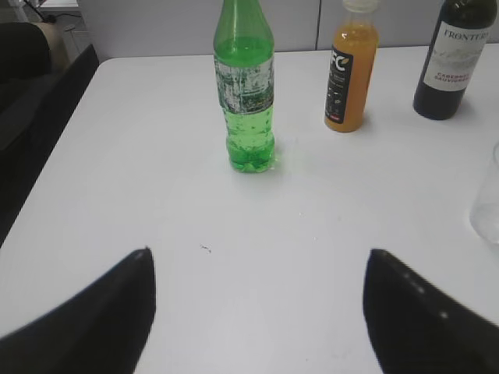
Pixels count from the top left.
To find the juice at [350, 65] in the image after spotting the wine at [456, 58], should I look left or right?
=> left
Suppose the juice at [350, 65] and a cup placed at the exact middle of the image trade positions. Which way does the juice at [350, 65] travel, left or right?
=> left
